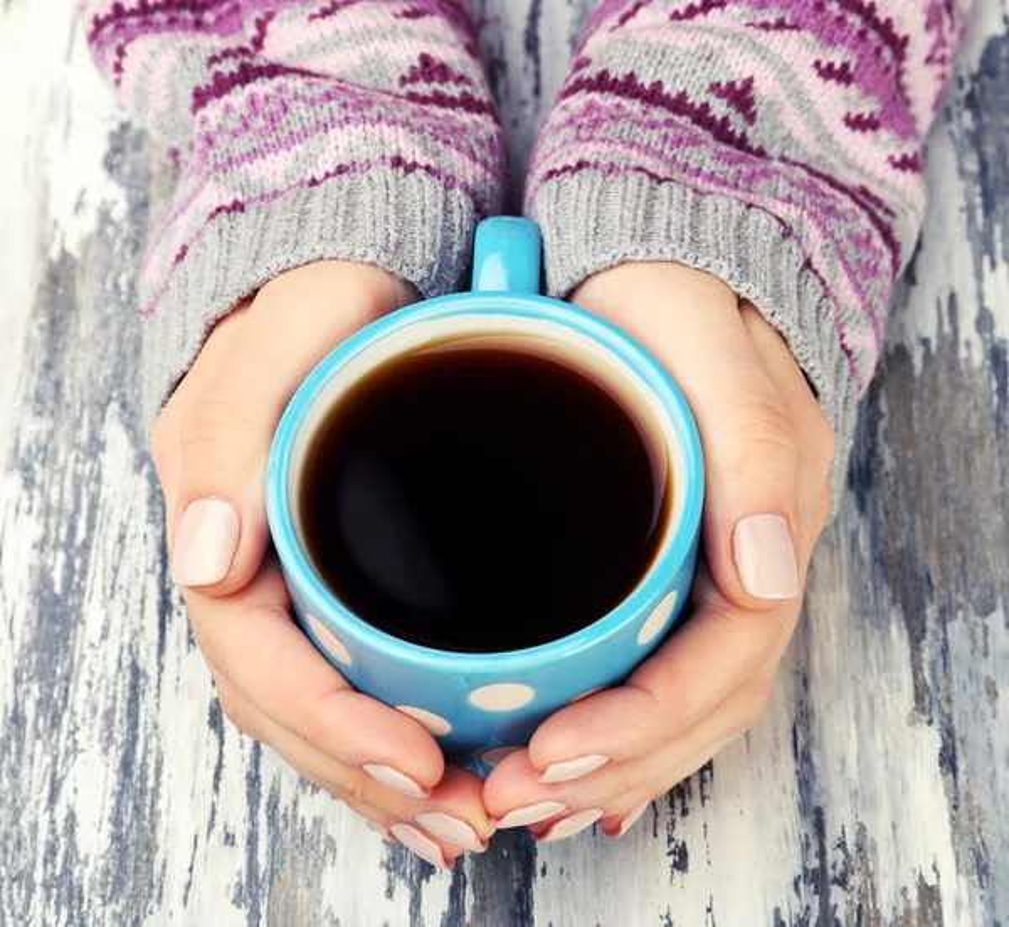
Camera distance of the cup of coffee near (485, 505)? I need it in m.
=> 0.340 m.
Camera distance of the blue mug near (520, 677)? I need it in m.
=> 0.305 m.
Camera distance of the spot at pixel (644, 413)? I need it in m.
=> 0.331 m.
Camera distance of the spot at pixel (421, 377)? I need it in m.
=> 0.343 m.
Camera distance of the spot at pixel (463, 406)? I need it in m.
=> 0.348 m.
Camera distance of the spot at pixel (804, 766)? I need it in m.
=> 0.403 m.
